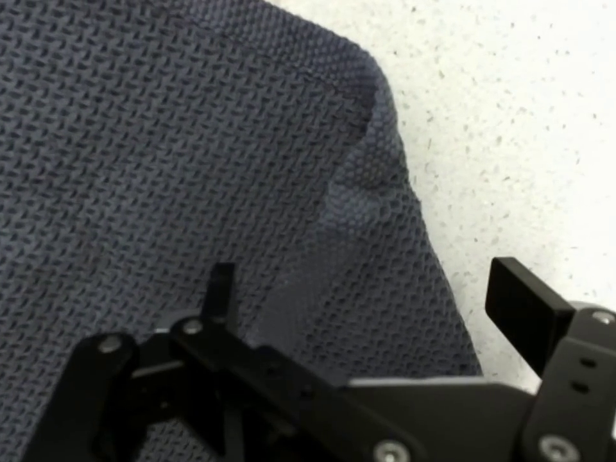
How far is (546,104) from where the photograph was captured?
0.20m

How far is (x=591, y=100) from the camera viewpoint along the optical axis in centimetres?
21.0

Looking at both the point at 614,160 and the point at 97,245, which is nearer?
the point at 97,245

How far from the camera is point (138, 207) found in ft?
0.54

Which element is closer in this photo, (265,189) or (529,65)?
(265,189)

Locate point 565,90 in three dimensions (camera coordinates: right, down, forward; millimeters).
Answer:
(108, -60, 205)

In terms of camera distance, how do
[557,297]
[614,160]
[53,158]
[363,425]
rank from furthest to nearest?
[614,160]
[53,158]
[557,297]
[363,425]

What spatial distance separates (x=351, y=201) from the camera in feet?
0.56

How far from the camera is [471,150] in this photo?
0.20 m

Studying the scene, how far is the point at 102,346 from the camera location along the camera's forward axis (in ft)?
0.34

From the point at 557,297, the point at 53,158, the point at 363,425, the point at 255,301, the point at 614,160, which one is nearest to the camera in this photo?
the point at 363,425

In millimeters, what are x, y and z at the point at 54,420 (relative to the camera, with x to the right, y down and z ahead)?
(-46, 34, 81)

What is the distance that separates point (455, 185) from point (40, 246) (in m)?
0.16

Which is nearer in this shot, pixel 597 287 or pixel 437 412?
pixel 437 412

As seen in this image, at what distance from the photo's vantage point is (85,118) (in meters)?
0.15

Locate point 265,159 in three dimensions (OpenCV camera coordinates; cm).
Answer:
(-1.6, -2.7, 17.3)

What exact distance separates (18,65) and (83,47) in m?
0.02

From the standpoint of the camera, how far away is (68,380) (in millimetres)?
92

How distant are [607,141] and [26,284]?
0.799ft

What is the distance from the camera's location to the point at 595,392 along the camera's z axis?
0.282 ft

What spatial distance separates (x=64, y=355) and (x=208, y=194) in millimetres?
79

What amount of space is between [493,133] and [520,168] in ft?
0.07

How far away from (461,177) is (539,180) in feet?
0.12
